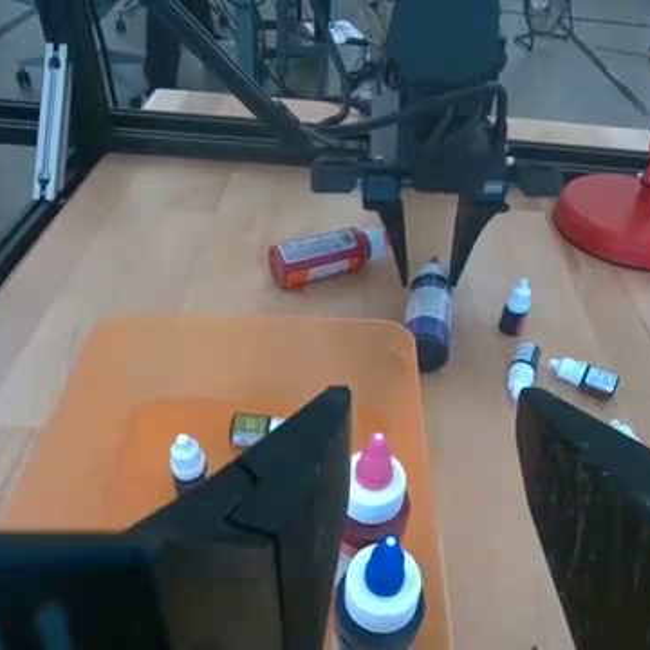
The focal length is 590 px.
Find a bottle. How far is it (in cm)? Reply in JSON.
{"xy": [311, 259], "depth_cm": 46.7}
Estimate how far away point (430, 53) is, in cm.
32.7
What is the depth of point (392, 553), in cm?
20.1
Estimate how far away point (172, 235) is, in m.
0.52
